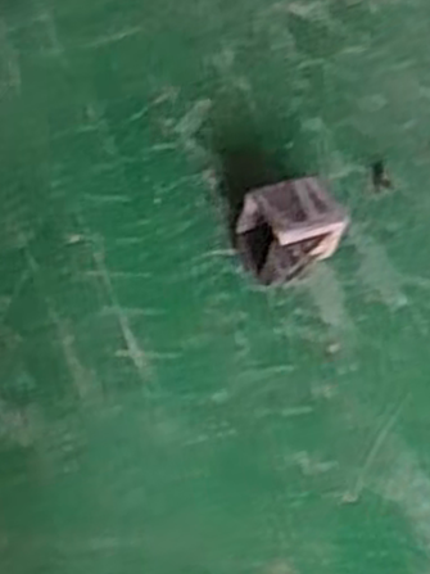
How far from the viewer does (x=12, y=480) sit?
51.0 centimetres

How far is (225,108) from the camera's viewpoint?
0.630 m

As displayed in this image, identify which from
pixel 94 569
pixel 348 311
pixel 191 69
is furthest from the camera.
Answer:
pixel 191 69

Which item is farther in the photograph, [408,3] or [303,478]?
[408,3]

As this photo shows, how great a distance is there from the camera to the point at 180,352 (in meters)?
0.547

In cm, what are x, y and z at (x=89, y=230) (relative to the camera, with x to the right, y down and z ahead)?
(-7.3, -3.3, 58.5)

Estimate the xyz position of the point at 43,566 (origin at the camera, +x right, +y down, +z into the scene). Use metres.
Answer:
(-0.083, 0.134, 0.490)

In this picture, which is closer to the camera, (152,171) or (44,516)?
(44,516)

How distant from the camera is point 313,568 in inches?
19.48

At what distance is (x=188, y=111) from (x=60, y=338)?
0.562 feet

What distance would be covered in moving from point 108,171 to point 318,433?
20.1 cm

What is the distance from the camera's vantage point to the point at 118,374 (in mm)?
541

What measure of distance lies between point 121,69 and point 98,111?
0.035m

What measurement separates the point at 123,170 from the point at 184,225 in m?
0.054

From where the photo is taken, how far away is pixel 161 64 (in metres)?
0.645

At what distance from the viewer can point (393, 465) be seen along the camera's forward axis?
1.701 feet

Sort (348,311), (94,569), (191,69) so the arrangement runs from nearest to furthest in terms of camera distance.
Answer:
(94,569) → (348,311) → (191,69)

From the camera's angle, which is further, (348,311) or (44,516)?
(348,311)

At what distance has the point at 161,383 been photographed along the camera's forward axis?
1.772ft

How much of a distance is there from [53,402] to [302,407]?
130 mm

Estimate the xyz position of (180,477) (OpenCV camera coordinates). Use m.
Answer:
(-0.018, 0.095, 0.515)

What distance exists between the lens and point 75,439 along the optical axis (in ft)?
1.718

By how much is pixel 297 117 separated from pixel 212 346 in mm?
163
